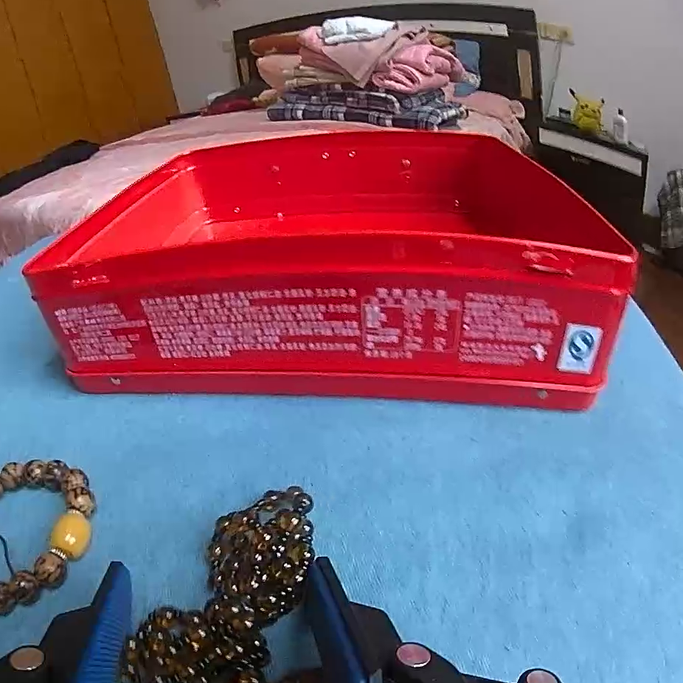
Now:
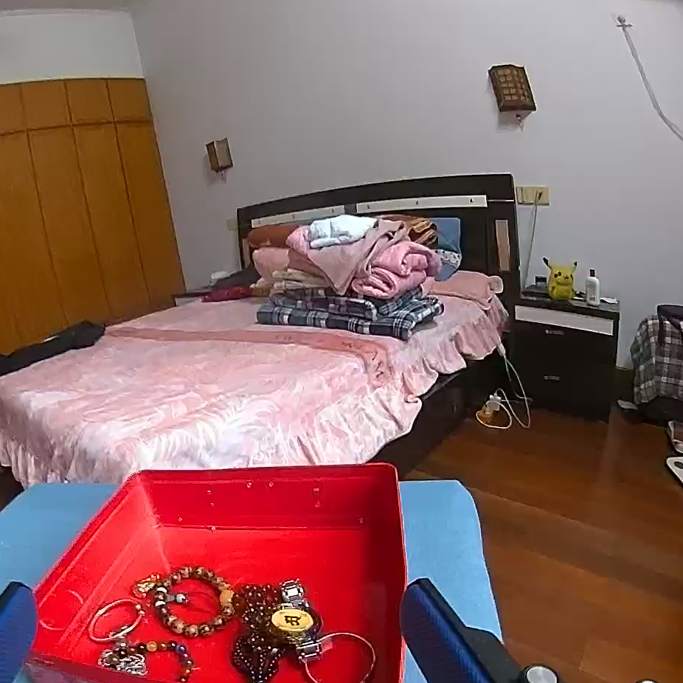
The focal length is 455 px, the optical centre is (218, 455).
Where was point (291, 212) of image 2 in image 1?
[293, 31]
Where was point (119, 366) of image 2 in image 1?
[121, 162]
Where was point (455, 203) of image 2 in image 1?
[473, 29]
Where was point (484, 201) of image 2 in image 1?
[505, 31]
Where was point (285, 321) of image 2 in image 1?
[299, 116]
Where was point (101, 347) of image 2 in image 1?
[97, 158]
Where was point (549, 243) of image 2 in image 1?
[574, 79]
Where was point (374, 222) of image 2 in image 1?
[393, 24]
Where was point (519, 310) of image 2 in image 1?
[544, 134]
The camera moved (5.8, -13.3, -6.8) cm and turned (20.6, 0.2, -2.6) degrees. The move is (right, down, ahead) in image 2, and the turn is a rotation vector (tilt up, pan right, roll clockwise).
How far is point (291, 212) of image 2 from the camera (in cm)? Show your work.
In image 1: (293, 31)
Lens distortion: too large to triangulate
Estimated depth ≈ 256.3 cm
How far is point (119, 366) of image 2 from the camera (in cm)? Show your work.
In image 1: (121, 162)
Lens distortion: too large to triangulate
Estimated depth ≈ 135.7 cm
